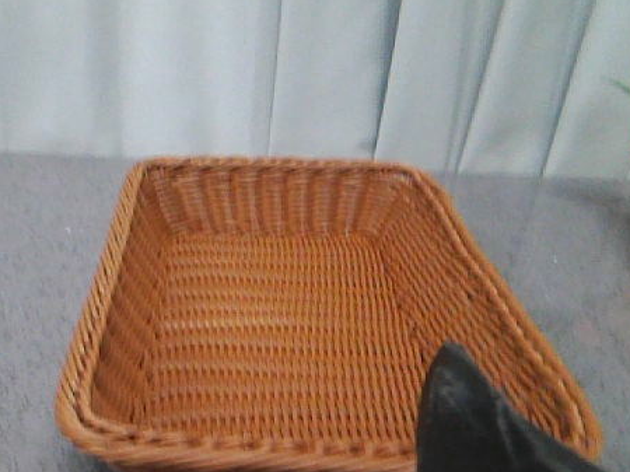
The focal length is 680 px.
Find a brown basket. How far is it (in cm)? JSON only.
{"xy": [311, 332], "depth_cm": 45.3}
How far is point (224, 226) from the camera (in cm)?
57.2
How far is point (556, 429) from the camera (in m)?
0.317
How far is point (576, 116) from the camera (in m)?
0.729
